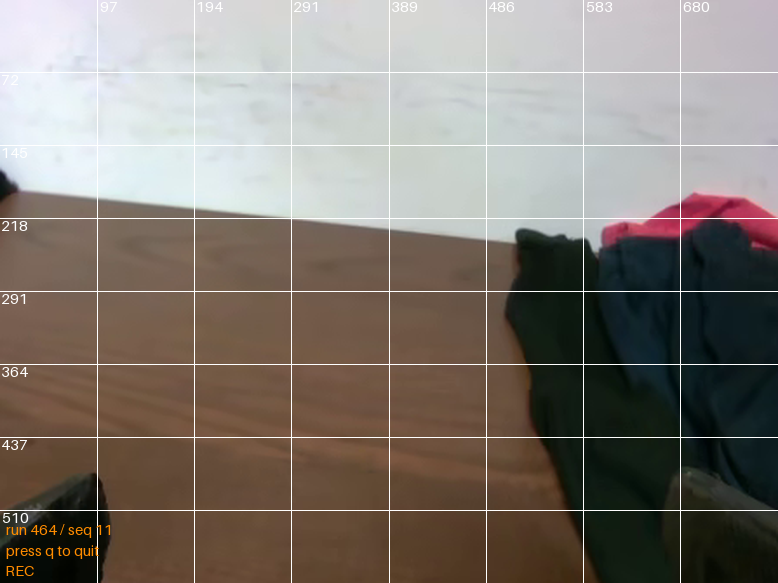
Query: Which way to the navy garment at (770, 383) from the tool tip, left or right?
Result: right
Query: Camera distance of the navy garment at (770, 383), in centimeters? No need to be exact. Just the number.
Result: 31
